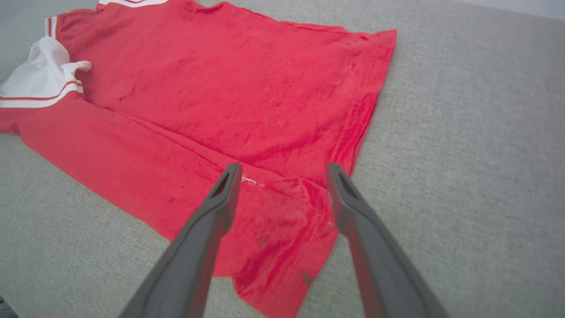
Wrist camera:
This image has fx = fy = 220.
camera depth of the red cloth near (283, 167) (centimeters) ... 16.6
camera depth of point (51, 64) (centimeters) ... 23.2
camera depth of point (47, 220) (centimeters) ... 18.6
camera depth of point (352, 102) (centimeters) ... 18.1
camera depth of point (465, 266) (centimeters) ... 12.8
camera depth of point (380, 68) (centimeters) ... 19.4
